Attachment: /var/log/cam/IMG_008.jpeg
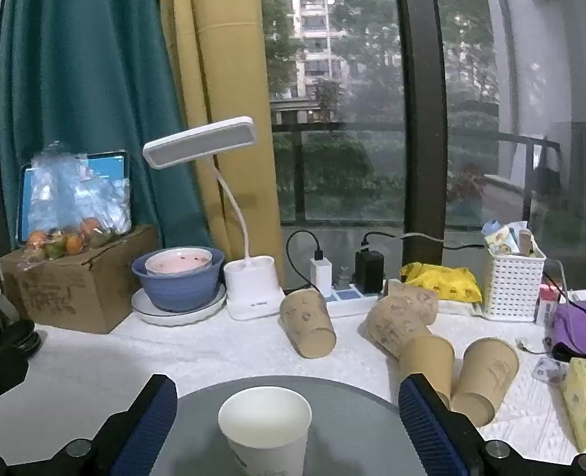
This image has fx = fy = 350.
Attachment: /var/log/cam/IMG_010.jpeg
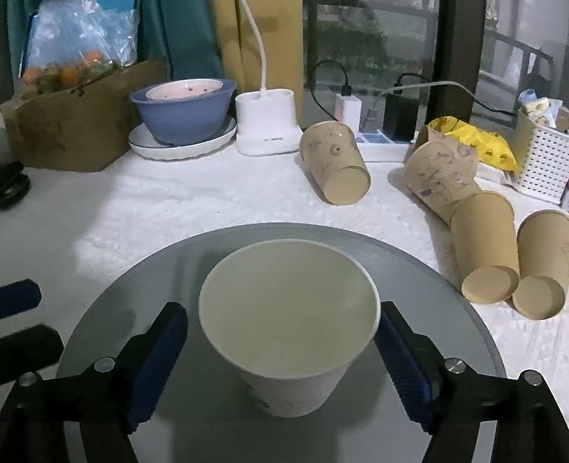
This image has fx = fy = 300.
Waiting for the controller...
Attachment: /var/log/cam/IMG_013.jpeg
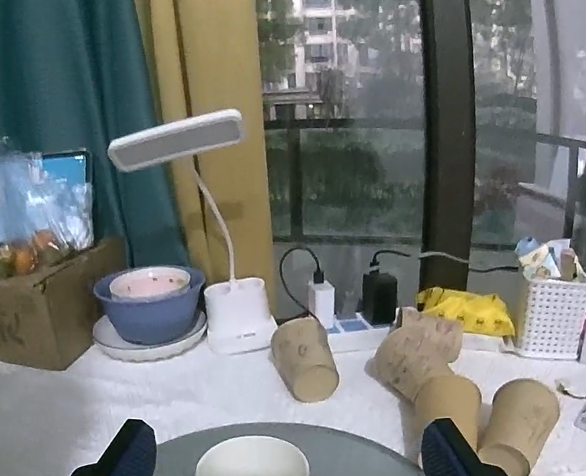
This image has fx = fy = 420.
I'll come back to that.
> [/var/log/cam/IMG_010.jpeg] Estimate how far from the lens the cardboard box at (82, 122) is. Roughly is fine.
Approximately 32 cm
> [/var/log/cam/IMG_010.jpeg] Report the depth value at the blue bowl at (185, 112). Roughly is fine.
Approximately 36 cm
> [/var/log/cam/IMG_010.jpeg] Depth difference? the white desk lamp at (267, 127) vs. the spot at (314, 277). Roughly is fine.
Approximately 30 cm
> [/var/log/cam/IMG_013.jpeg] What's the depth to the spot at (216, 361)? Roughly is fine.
Approximately 54 cm
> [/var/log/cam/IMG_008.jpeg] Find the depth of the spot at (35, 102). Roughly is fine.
Approximately 58 cm
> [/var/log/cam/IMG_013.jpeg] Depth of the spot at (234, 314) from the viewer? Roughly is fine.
Approximately 60 cm
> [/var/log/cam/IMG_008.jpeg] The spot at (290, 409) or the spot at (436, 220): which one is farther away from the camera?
The spot at (436, 220)
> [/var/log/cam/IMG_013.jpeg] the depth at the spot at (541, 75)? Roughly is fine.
Approximately 61 cm
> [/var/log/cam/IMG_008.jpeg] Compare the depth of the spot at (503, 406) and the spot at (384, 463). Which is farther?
The spot at (503, 406)
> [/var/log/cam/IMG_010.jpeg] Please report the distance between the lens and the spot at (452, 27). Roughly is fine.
Approximately 36 cm
